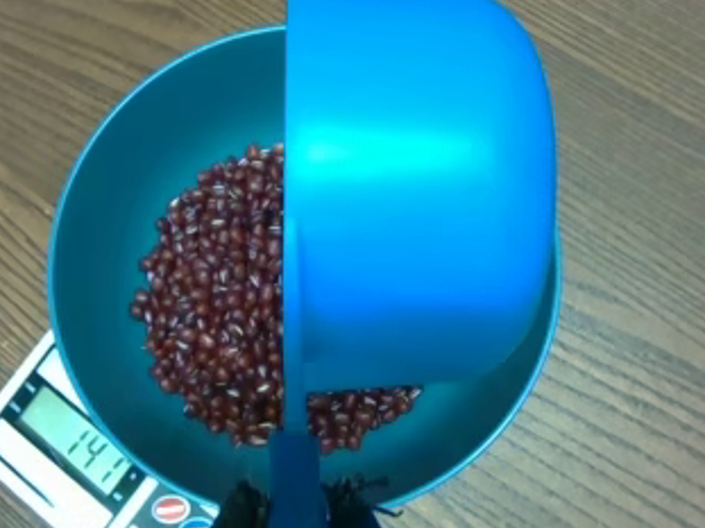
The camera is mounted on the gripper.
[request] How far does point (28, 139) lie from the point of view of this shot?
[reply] 35.8cm
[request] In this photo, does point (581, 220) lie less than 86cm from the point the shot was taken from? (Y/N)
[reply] Y
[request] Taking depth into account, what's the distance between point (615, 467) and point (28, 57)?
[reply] 34.5cm
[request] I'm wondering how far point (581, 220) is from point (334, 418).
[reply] 15.5cm
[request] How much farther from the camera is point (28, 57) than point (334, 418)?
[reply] 8.6cm
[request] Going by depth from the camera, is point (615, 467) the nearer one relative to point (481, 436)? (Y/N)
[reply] N
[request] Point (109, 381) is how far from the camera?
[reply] 24.7cm
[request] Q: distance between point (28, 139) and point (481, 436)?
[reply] 26.6cm
